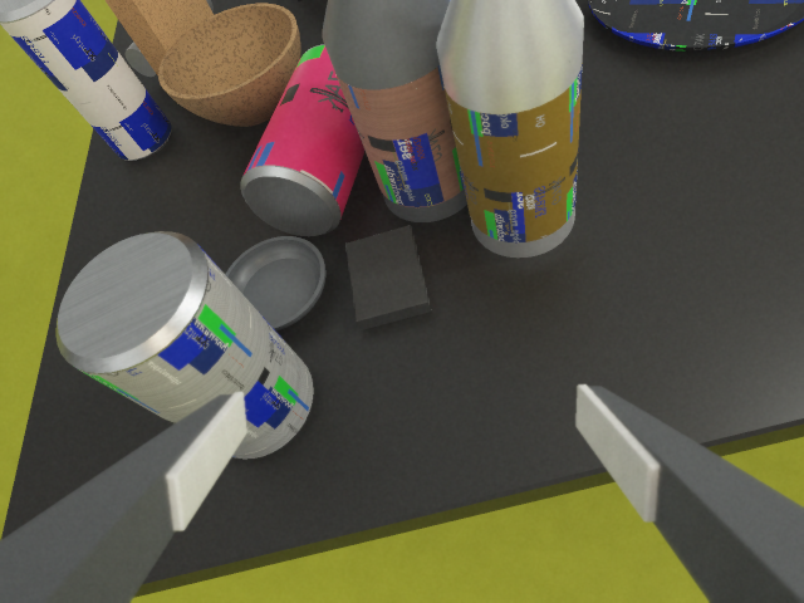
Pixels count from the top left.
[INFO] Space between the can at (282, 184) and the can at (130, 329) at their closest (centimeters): 8.5
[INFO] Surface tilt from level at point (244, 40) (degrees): 63
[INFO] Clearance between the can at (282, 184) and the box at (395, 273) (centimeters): 1.5
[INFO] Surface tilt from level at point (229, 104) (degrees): 74
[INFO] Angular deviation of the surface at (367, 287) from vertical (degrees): 90
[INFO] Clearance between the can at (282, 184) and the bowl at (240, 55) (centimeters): 1.4
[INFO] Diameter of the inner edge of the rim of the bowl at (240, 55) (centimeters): 11.0
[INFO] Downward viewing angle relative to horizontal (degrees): 56
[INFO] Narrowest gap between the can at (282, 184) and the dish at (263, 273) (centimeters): 0.8
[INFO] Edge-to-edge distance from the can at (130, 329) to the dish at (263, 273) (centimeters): 0.7
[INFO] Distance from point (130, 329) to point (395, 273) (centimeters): 15.9
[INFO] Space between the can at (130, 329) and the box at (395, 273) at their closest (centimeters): 3.8
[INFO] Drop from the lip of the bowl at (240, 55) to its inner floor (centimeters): 4.8
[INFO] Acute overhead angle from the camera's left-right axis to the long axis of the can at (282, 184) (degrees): 77
